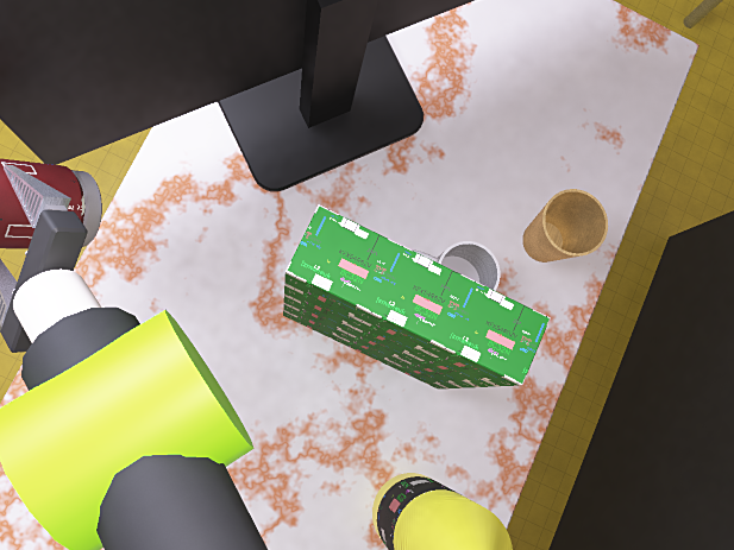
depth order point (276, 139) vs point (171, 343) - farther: point (276, 139)
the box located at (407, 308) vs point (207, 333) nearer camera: the box located at (407, 308)
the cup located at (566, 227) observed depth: 870 millimetres
